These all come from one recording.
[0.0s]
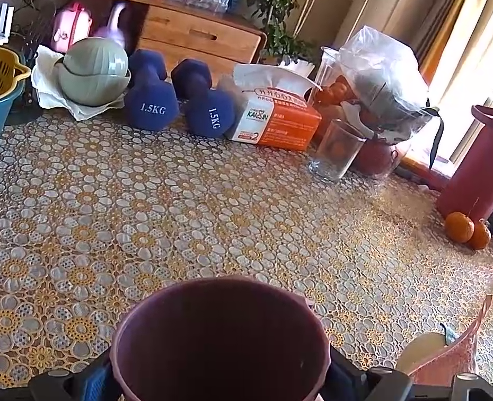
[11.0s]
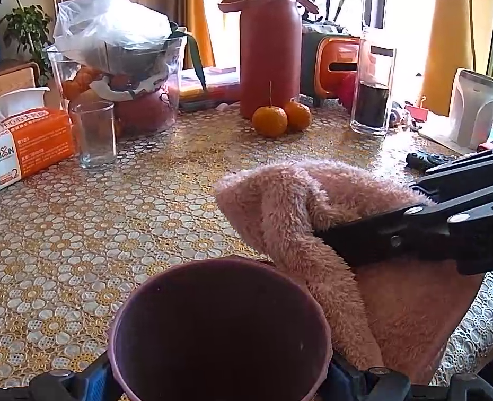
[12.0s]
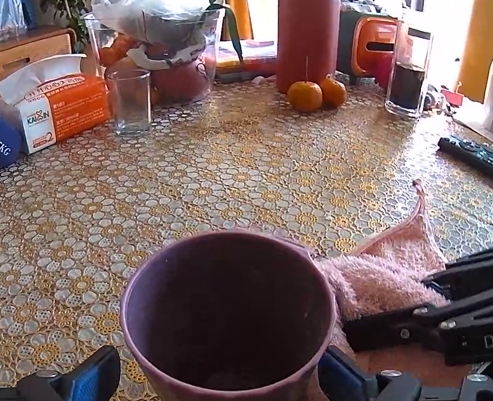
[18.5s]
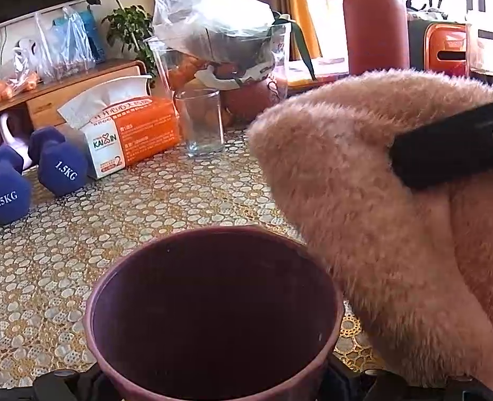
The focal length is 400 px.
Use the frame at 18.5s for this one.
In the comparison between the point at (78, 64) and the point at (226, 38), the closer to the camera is the point at (226, 38).
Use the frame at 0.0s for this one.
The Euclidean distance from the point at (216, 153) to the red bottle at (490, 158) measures 47 cm.
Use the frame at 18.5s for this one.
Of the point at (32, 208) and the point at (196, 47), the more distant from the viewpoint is the point at (196, 47).
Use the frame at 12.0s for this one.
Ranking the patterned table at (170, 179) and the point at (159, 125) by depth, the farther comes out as the point at (159, 125).
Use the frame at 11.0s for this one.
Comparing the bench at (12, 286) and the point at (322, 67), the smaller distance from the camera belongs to the bench at (12, 286).
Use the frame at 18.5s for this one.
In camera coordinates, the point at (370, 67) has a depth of 57 cm.
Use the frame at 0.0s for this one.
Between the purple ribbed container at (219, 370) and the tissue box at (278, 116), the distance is 42 cm.
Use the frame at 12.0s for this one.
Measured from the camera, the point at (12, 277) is 28 cm away.
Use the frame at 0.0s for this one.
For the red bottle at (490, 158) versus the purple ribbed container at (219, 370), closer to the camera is the purple ribbed container.
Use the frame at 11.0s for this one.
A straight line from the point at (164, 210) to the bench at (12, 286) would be 17 cm long.
